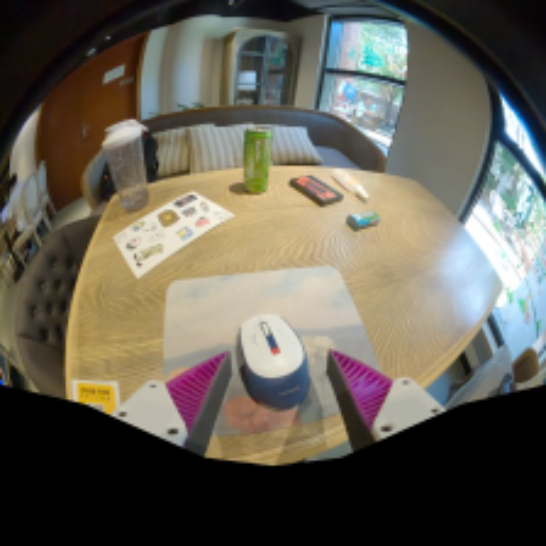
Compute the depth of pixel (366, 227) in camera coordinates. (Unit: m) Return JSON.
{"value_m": 0.416}
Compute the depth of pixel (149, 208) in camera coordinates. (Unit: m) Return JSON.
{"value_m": 0.406}
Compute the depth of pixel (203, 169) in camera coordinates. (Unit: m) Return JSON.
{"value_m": 0.979}
